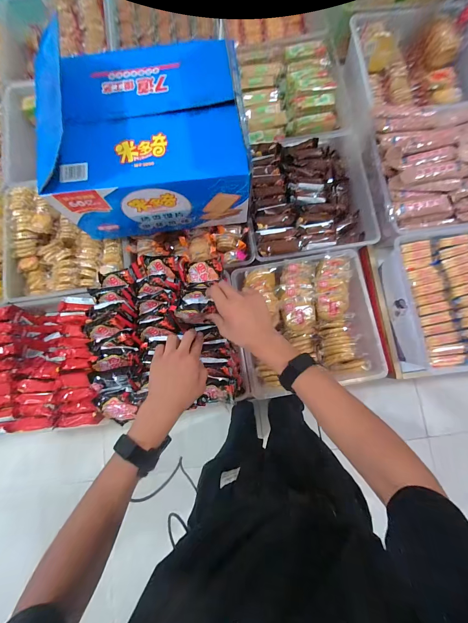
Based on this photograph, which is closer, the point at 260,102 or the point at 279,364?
the point at 279,364

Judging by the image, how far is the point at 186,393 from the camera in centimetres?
41.1

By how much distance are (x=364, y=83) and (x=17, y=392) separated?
1.006 metres

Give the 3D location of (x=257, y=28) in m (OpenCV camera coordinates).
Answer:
(0.063, -0.777, 0.749)

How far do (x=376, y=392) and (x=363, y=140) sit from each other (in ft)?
3.825

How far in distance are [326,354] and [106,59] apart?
72.3 cm

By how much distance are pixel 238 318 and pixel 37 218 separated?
1.855 feet

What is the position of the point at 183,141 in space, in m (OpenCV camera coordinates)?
(-0.084, -0.286, 0.458)

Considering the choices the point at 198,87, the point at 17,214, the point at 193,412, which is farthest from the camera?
the point at 193,412

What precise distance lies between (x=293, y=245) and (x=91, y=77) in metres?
0.472

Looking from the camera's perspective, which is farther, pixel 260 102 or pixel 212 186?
pixel 260 102

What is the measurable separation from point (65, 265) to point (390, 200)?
74.7 centimetres

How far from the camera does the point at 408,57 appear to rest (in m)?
0.678

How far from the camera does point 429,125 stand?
0.573 meters

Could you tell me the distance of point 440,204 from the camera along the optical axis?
1.883ft

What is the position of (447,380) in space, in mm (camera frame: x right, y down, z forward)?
(952, 306, 1217)

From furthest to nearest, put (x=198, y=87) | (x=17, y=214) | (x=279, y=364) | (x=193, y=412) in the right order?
(x=193, y=412) → (x=17, y=214) → (x=198, y=87) → (x=279, y=364)

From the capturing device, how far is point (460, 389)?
1.218 m

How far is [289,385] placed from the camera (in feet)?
1.270

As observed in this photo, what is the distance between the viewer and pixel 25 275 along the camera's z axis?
2.190 ft

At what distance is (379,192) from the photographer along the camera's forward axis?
61.0 cm

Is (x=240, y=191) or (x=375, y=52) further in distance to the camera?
(x=375, y=52)

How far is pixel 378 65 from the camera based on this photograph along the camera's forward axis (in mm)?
672
